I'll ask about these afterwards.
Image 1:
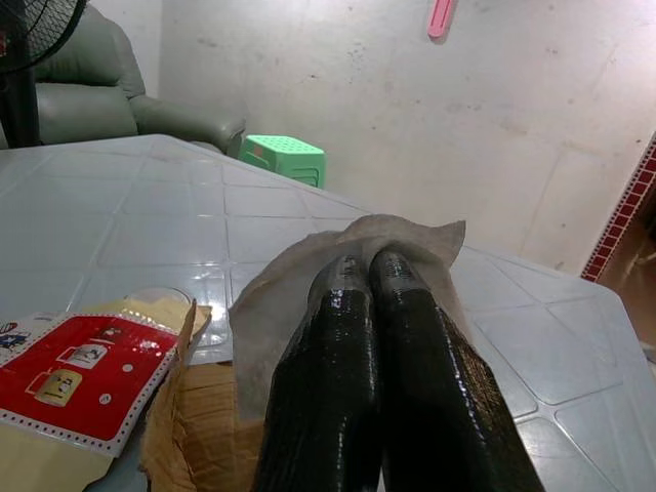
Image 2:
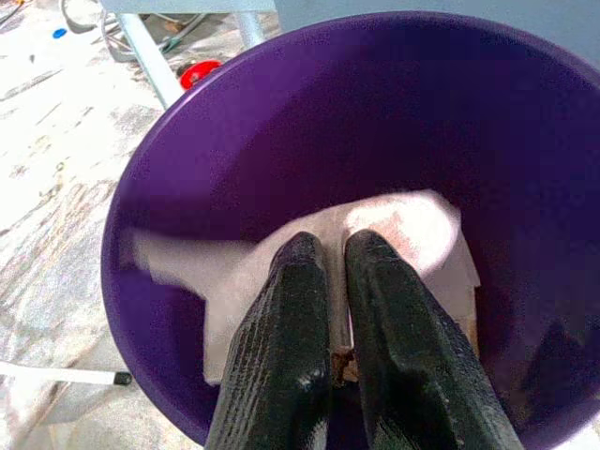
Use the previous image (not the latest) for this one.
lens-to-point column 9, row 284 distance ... 292 mm
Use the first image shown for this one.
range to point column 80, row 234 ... 379 mm
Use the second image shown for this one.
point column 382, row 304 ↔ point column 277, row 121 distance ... 277 mm
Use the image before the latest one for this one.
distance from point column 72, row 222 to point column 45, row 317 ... 165 mm
